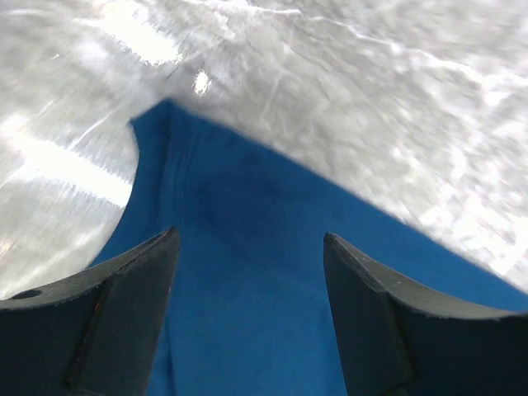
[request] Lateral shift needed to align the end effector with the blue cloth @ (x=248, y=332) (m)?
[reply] 0.005 m to the left
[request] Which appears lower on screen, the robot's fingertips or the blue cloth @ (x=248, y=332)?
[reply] the blue cloth @ (x=248, y=332)
